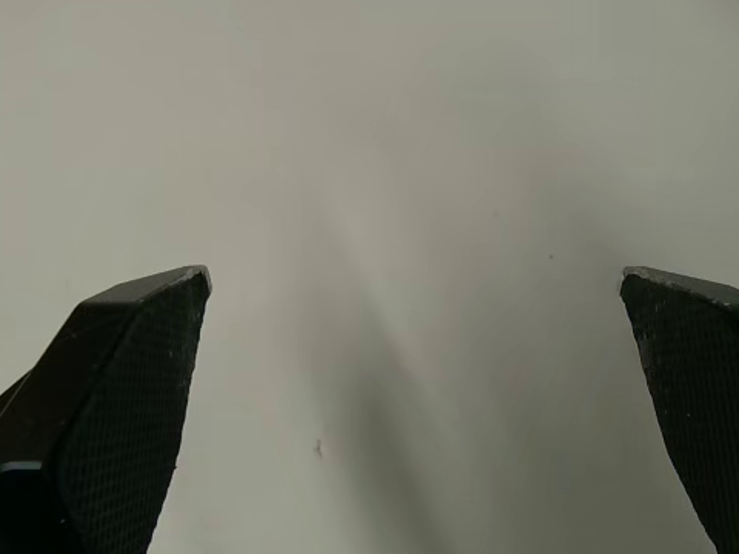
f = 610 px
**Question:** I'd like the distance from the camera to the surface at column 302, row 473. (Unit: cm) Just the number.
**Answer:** 16.6

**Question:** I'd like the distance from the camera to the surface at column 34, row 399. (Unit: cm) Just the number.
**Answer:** 6.1

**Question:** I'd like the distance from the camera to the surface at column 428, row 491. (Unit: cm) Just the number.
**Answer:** 16.4

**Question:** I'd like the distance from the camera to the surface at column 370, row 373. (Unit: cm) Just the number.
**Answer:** 17.9

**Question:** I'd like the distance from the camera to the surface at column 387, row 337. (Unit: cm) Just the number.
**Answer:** 18.3

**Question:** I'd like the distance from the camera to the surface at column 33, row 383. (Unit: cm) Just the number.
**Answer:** 6.2

